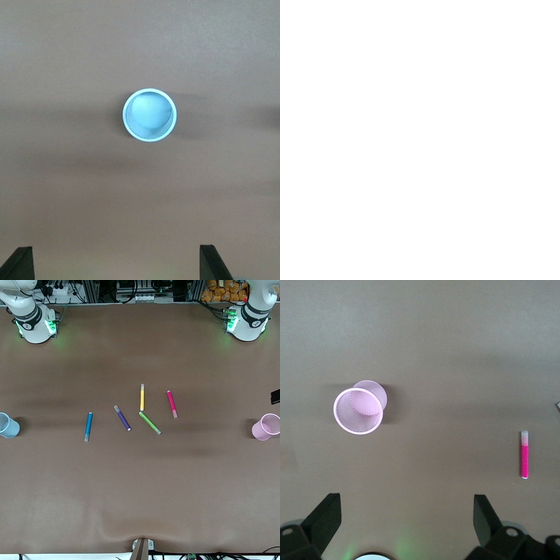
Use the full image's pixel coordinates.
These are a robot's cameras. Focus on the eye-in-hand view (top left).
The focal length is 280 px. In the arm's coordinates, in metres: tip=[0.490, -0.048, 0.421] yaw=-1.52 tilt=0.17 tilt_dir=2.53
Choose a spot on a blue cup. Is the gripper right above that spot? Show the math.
Blue cup: pixel (150, 114)
Spot straight below the gripper: (150, 125)
Error right in the picture ~ 0.000 m
Error up in the picture ~ 0.021 m
Picture right, in the arm's axes = (cos(yaw), sin(yaw)) = (cos(-1.52), sin(-1.52)) = (0.051, -0.999)
Picture up, in the arm's axes = (-sin(yaw), cos(yaw)) = (0.999, 0.051)
Move = error right * picture right + error up * picture up = 0.000 * (0.051, -0.999) + 0.021 * (0.999, 0.051) = (0.021, 0.001) m
New position = tip + move = (0.490, -0.048) + (0.021, 0.001) = (0.511, -0.047) m
Distance to move = sqrt(0.021**2 + 0.001**2) = 0.021 m
Lined up (within 0.02 m)? 0.021 >= 0.02, so no
